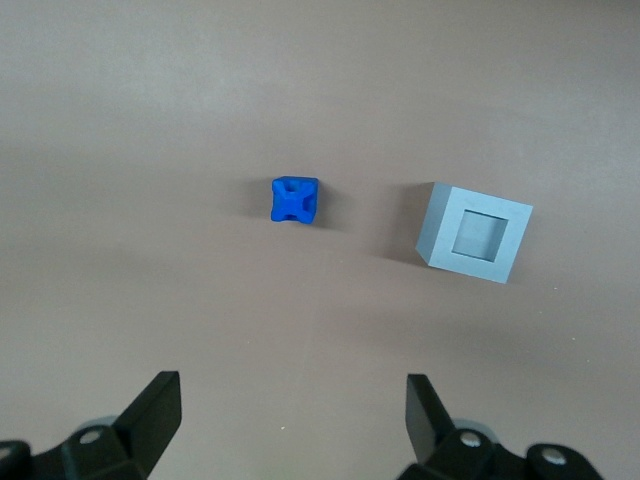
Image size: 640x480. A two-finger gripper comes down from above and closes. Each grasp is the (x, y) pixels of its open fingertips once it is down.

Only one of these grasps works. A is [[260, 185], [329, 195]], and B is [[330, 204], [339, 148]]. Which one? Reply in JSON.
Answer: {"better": "A", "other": "misses"}

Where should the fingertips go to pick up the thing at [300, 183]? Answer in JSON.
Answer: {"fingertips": [[265, 198], [323, 201]]}

